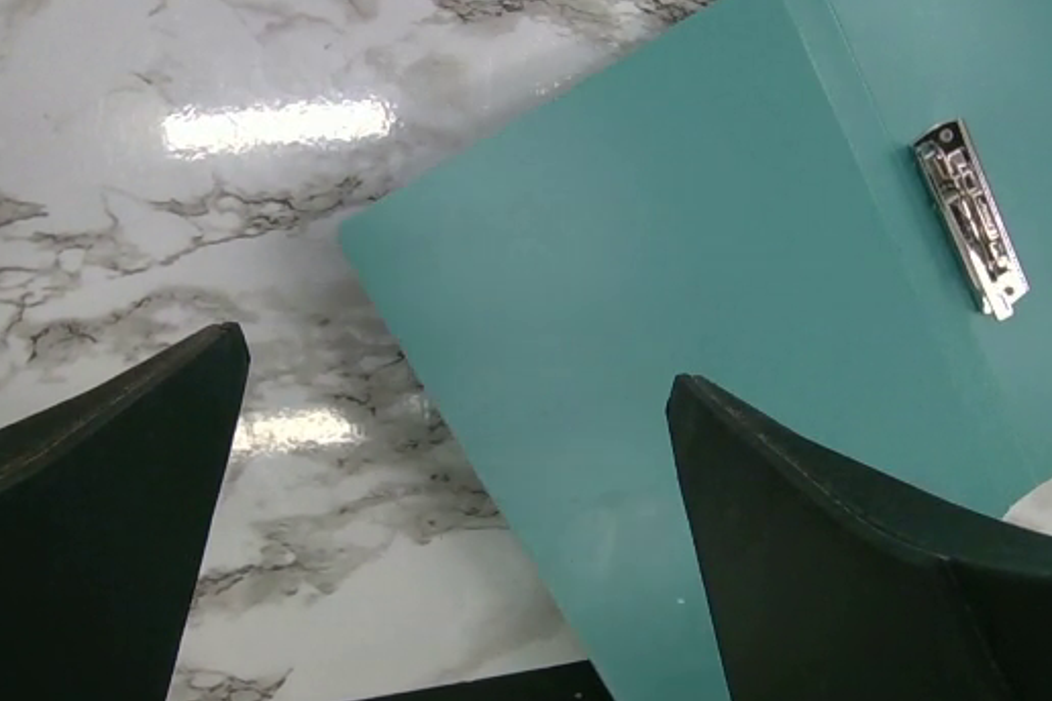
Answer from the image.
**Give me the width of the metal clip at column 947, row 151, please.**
2.7 centimetres.

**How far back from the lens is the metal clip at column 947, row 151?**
38.1 centimetres.

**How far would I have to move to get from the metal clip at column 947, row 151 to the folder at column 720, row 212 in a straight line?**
11.9 centimetres.

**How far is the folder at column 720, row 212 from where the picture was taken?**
36.6 centimetres.

